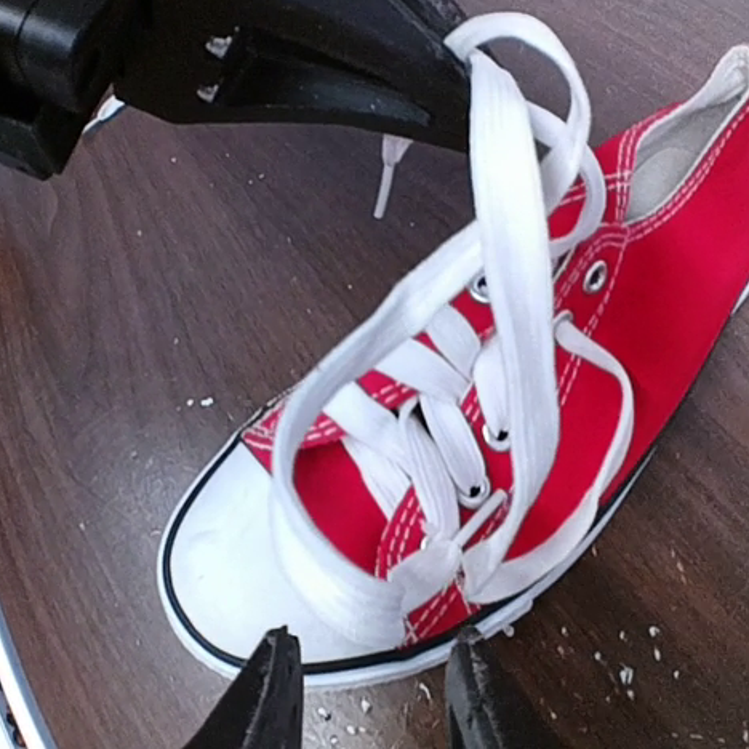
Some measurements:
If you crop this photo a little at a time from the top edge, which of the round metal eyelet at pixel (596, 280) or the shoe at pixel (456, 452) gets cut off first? the round metal eyelet
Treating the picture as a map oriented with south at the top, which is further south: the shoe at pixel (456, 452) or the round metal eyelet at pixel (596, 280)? the round metal eyelet
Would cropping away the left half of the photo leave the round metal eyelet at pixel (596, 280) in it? yes
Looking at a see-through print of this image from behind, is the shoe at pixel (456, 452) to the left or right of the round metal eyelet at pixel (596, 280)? right
